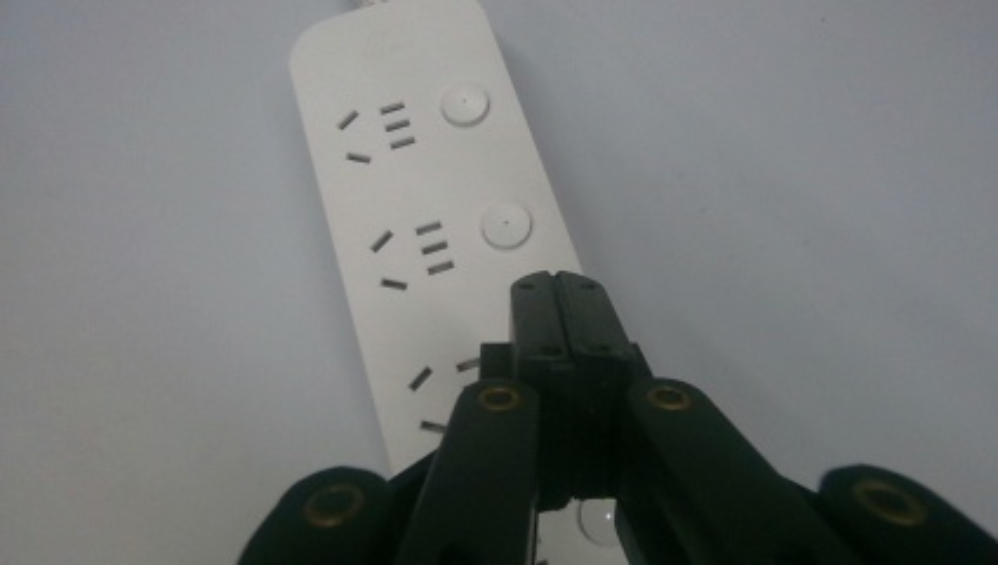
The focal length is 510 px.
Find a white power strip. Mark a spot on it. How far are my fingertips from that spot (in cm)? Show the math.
Where the fingertips would meet: pixel (538, 312), depth ≈ 11.2 cm
White power strip: pixel (413, 201), depth ≈ 15.2 cm
Forward = object depth - fingertip depth = 15.2 - 11.2 = 4.0 cm
Right of the fingertips ≈ -3.4 cm
Down from the fingertips ≈ -3.1 cm
Total distance = √(forward² + right² + down²) = √(4.0² + (-3.4)² + (-3.1)²) = 6.1 cm
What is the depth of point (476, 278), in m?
0.15
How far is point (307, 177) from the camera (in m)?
0.19
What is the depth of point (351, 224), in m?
0.15
